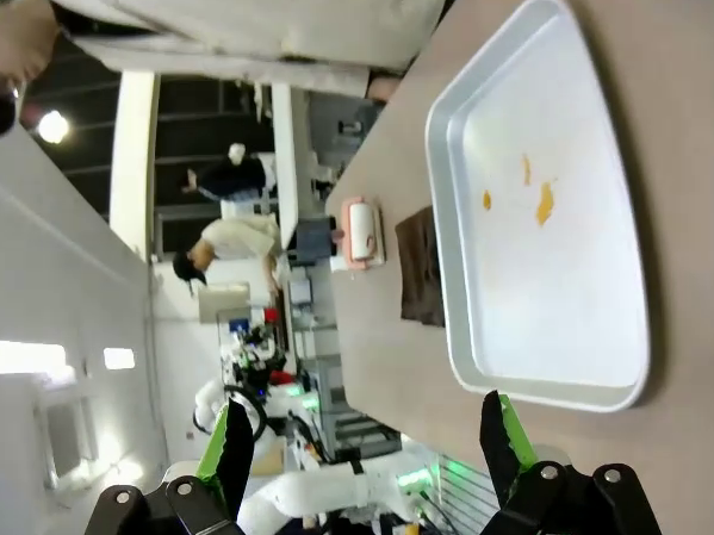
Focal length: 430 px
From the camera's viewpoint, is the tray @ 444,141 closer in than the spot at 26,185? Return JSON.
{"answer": true}
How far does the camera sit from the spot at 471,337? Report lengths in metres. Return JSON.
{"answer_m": 0.518}
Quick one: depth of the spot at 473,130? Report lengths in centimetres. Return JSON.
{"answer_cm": 49.1}
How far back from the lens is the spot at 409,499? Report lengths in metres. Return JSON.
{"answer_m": 0.953}
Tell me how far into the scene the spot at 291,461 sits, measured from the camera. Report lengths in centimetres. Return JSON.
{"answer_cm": 320.7}
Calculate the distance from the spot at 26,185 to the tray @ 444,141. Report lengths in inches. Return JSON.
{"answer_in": 115.9}
